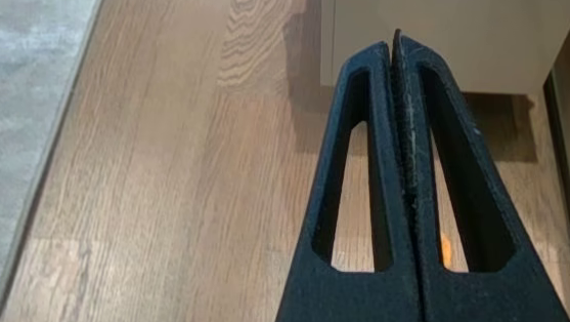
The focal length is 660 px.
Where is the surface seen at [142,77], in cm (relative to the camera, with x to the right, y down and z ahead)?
(-27.0, -16.3, 126.4)

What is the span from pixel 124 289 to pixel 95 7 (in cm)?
60.5

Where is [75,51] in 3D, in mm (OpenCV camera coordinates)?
(-408, -216, 1298)

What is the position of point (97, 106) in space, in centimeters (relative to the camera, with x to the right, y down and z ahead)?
(-34.4, -10.5, 123.7)

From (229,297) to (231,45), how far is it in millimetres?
503

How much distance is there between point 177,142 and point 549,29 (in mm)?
658

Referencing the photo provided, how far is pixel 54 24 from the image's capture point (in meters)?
1.335

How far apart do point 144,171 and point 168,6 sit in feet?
1.259

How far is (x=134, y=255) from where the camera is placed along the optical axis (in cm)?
109.2

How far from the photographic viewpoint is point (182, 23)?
1329mm

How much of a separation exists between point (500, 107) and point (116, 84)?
72.9 cm

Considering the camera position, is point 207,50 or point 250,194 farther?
point 207,50

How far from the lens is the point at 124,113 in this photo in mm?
1227

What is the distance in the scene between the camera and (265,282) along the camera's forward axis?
1060 millimetres

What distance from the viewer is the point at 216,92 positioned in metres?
1.243

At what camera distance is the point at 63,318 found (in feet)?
3.441

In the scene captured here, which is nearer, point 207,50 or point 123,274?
point 123,274

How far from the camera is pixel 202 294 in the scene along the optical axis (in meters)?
1.054

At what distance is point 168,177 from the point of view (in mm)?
1158

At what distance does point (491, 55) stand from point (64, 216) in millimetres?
747
